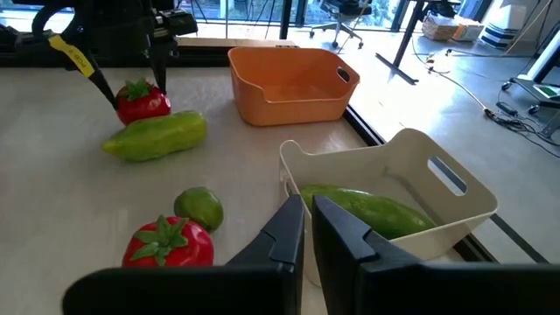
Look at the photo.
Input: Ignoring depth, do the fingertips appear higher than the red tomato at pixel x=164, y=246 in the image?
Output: Yes.
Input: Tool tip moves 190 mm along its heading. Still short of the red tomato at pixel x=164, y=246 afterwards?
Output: No.
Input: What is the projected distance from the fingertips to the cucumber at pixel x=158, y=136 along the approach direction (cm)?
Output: 23.9 cm.
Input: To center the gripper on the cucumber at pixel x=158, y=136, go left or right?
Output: Left.
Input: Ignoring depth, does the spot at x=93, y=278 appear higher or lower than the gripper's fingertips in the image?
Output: Lower.
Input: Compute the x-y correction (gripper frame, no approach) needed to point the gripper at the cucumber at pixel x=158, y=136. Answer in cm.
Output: 16.7 cm to the left and 4.0 cm down.
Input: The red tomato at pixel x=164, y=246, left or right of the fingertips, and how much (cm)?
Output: 10.1 cm to the left.
